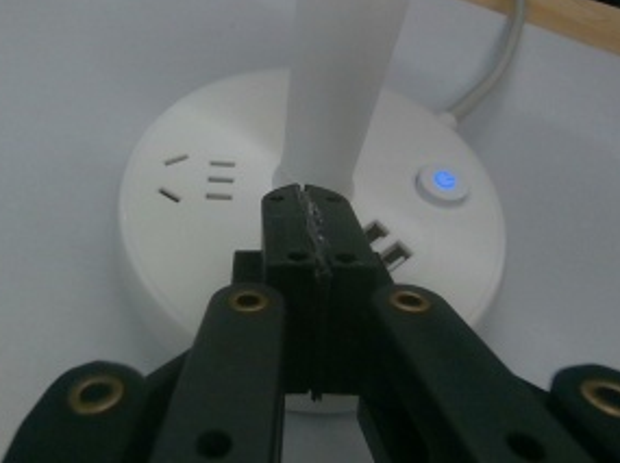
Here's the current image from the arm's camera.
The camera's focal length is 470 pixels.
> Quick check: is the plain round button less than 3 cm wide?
Yep.
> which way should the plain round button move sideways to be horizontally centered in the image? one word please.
Left.
